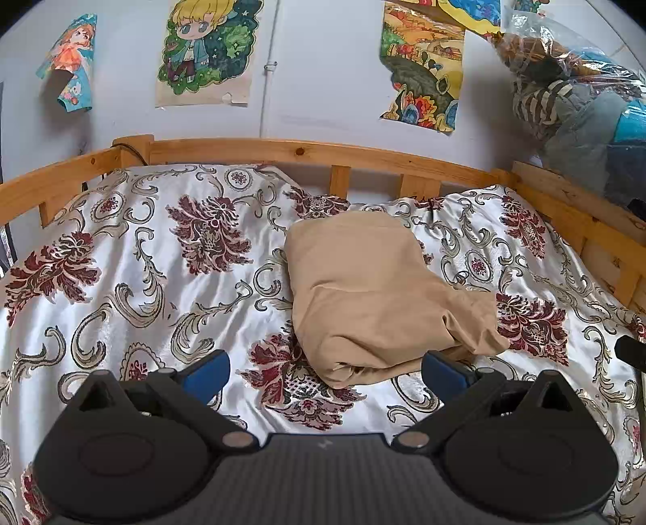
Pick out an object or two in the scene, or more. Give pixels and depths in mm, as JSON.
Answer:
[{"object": "folded tan garment", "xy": [376, 295], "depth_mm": 348}, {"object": "floral bedspread", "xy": [141, 283], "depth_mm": 312}]

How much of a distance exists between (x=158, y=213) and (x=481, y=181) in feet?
2.712

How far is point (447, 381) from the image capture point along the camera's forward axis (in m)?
0.107

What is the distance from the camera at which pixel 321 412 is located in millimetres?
267

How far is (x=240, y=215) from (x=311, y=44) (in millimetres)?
504

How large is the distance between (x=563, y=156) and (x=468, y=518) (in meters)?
0.805

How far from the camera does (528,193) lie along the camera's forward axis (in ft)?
2.321

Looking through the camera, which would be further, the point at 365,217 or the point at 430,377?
the point at 365,217

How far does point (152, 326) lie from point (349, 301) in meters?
0.226

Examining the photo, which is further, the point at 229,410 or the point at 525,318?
the point at 525,318

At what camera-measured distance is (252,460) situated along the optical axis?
2.05 inches

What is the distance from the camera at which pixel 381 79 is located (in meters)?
0.664

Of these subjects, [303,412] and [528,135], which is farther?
[528,135]

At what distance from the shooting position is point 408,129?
73.9 cm

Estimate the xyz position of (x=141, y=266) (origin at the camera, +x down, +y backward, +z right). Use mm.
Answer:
(-17, -327, -236)

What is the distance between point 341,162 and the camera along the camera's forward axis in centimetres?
69.7

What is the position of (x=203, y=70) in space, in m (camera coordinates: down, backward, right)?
(-0.534, -0.578, -0.316)

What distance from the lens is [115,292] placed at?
261mm
